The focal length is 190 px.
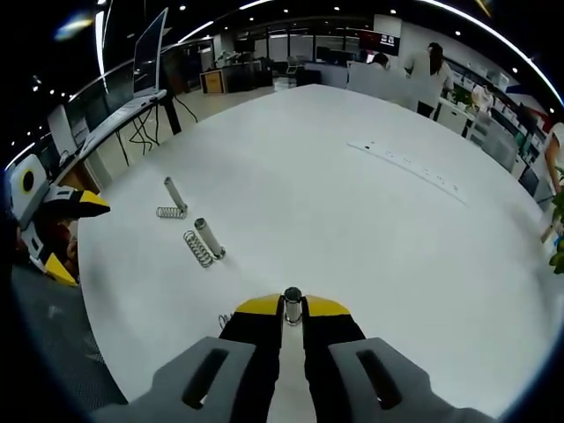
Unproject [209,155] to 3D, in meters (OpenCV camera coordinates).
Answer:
(-0.163, -0.124, 0.344)

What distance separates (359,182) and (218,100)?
14.343 ft

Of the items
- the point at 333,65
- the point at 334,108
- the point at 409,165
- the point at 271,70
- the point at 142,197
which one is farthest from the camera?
the point at 271,70

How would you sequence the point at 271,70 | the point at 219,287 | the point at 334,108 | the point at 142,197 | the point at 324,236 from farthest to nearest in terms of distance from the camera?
the point at 271,70
the point at 334,108
the point at 142,197
the point at 324,236
the point at 219,287

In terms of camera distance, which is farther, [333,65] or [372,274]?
[333,65]

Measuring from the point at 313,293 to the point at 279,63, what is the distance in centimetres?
585.0

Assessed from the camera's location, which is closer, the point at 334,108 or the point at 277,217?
the point at 277,217

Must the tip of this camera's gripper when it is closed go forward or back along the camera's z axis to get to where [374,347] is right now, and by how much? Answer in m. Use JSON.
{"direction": "back", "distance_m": 0.075}

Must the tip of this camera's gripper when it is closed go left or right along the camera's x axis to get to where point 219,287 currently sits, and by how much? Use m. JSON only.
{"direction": "left", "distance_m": 0.076}

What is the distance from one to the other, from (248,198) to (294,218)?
0.242 ft

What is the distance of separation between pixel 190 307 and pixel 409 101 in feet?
4.257

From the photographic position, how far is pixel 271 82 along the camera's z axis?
4092 mm

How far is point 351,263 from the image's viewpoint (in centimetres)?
19.1

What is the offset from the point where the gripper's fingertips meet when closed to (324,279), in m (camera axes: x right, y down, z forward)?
(0.032, 0.003, 0.055)

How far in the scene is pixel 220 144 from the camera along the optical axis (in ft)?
1.215

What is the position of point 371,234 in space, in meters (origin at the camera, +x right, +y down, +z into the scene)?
(0.101, 0.023, 0.213)

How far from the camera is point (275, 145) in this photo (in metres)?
0.353

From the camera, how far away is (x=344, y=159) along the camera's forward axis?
318 mm

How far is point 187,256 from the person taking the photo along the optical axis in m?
0.198

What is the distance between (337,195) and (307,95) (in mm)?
602

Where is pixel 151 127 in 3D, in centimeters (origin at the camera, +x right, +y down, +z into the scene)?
(-282.6, -181.6, 273.0)

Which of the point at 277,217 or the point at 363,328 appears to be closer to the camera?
the point at 363,328

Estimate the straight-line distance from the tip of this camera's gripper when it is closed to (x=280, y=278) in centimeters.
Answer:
5.8

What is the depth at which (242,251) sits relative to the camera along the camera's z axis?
0.666 feet

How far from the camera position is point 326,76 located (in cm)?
335.7

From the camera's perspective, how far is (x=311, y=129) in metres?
0.407

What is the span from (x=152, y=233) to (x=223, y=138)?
274mm
